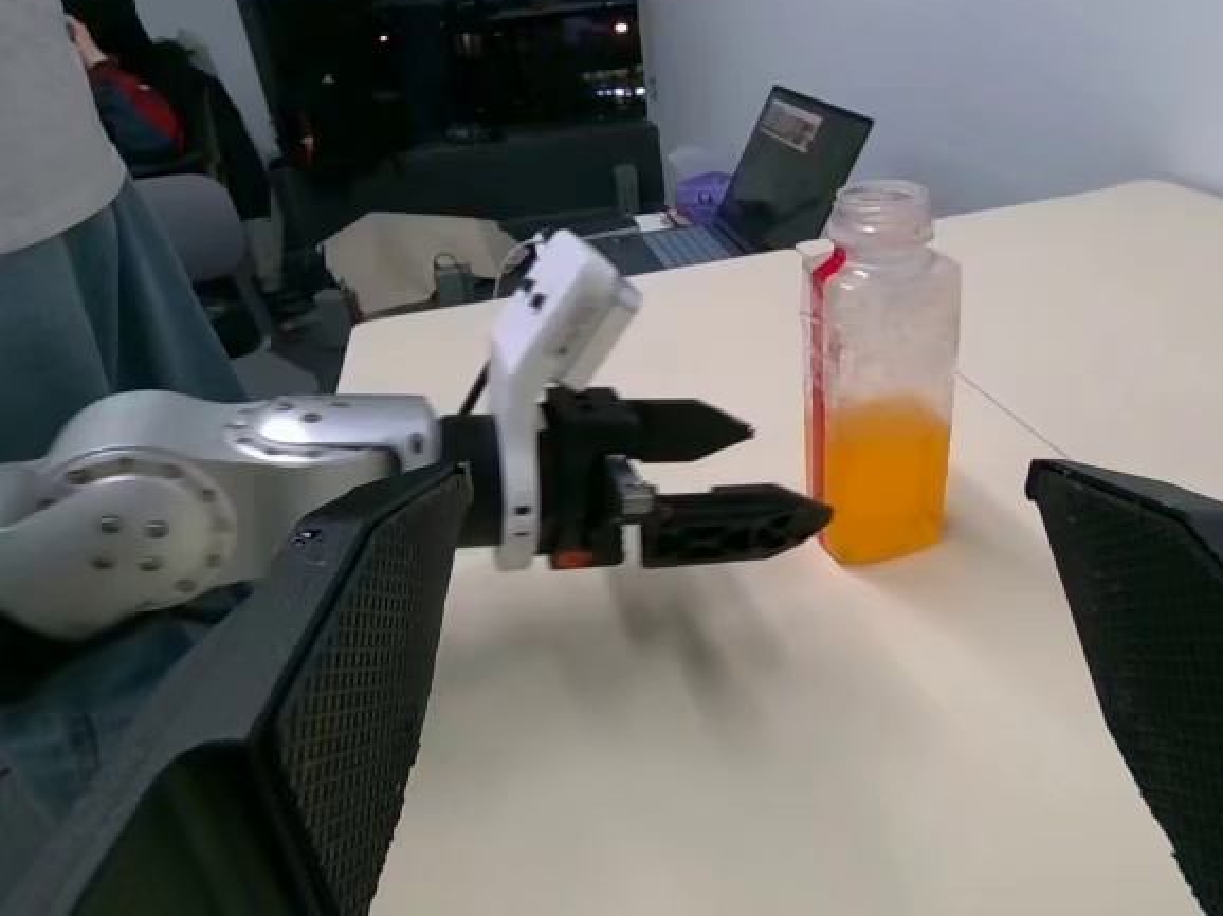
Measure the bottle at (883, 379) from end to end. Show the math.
Actual size ≈ 15.9 cm
Edge pixels: (883, 182), (883, 559)
Size in the image = 559 - 182 = 377 px
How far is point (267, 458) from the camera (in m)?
0.242
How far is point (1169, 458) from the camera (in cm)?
41.9
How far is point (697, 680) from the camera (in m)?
0.304
